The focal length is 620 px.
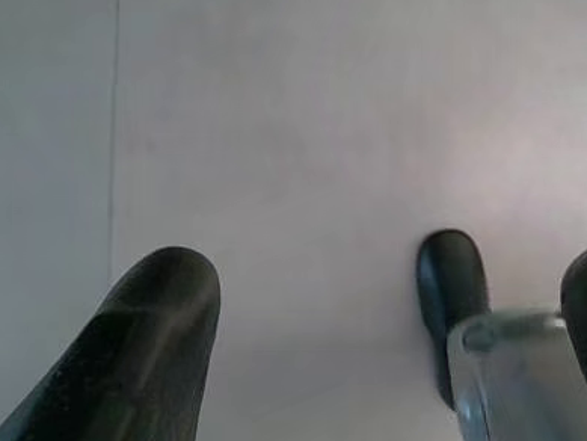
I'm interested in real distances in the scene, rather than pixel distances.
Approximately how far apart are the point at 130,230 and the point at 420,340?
1.029ft

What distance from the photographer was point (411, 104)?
60.7cm

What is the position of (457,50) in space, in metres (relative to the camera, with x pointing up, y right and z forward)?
(0.167, 0.162, 0.602)

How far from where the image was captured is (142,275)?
0.091 meters

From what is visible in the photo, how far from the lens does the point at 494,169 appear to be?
1.975ft

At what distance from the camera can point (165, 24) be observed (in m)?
0.626

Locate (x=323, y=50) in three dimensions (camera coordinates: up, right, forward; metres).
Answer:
(0.166, 0.031, 0.613)

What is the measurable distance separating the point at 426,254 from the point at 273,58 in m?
0.244

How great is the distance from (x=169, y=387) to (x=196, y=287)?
0.023m

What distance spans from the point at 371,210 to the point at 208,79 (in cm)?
20.6

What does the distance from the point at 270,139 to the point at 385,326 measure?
22.0cm

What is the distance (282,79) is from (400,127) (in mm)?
125

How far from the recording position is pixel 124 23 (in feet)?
2.065

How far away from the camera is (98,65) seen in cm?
63.4

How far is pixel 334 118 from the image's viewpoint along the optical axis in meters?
0.614

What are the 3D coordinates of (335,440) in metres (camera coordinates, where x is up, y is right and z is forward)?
(-0.229, 0.044, 0.629)

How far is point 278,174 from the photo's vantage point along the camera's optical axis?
0.621 metres

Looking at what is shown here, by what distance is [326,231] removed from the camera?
2.026 ft
